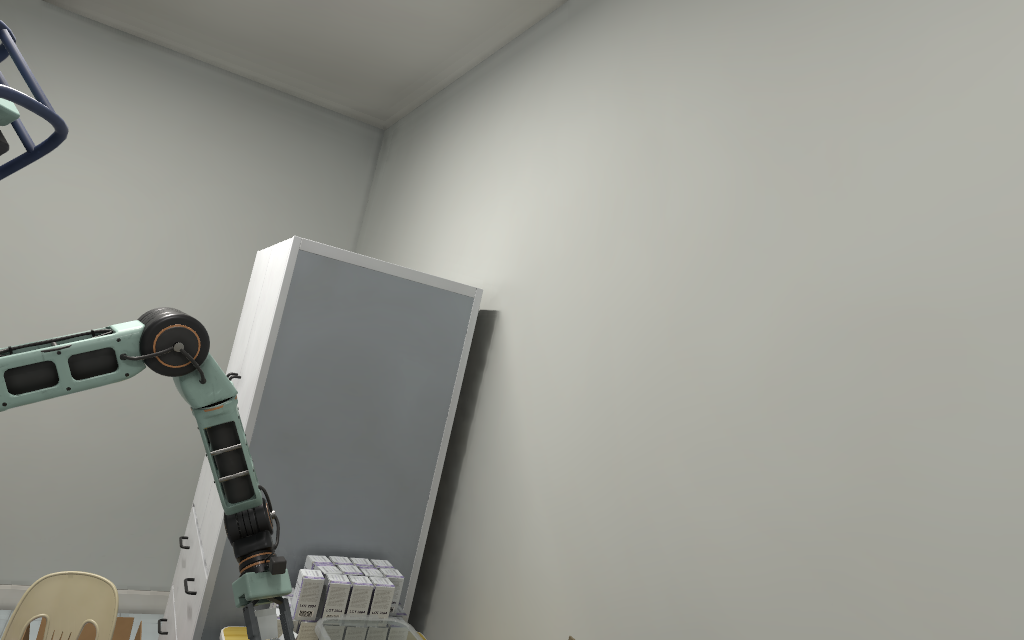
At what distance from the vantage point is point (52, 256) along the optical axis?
289.3 centimetres

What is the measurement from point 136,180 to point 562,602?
2.699 meters

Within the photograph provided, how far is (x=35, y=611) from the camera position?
169.9 cm

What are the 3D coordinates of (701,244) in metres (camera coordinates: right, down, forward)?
(0.346, -0.138, 1.249)

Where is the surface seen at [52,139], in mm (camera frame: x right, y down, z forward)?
(-768, -302, 1144)

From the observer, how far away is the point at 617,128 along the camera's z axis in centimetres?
159.0

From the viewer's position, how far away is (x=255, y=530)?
49.32 inches

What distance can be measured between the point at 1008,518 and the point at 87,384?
1.229m

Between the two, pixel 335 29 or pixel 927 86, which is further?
pixel 335 29

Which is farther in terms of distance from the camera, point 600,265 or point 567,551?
point 600,265

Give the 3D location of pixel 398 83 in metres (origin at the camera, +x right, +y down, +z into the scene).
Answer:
(-0.478, -0.997, 2.883)

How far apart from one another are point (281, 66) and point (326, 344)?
1.829 meters

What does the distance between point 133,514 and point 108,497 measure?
0.131 m

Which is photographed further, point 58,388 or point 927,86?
point 58,388

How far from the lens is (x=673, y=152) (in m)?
1.385

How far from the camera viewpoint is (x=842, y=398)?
36.71 inches

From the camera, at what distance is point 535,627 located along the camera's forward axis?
4.649 ft

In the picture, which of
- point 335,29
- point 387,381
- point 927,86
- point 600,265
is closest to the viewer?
point 927,86

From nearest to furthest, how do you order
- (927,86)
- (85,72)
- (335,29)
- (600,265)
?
1. (927,86)
2. (600,265)
3. (335,29)
4. (85,72)

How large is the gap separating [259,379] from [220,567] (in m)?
0.443

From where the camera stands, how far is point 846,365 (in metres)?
0.939

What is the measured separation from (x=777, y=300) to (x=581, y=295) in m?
0.554

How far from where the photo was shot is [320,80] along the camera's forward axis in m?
3.048
